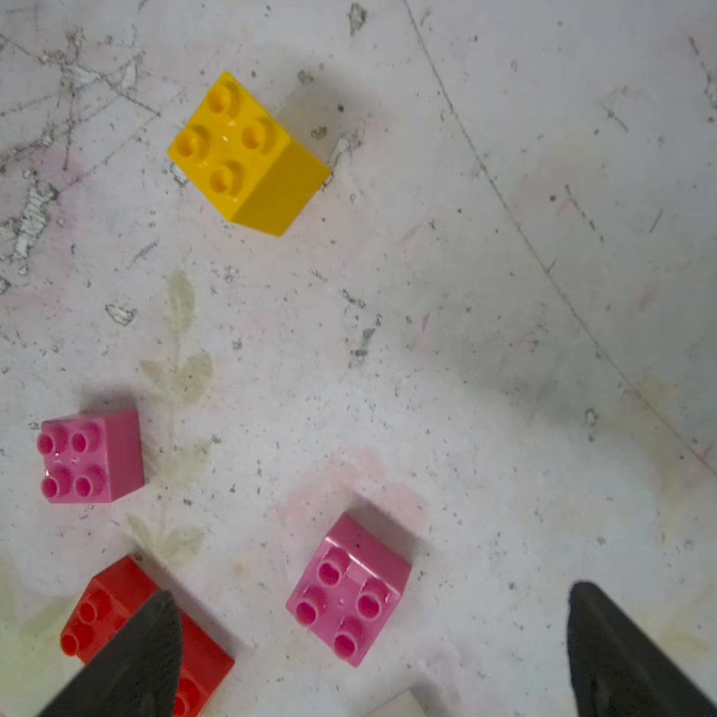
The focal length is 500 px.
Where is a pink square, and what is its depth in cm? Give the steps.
Position in the image: (346, 594)
Edges: (309, 564), (390, 615)
Size in pixels = √((390 - 309)² + (615 - 564)²) = 96 px
Physical size ≈ 3.1 cm
Distance from the camera = focal length × physical size / size in pixels = 500 × 3.1 / 96 = 16.1 cm
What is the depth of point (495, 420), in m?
0.18
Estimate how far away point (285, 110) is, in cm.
19.4
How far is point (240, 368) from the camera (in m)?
0.20
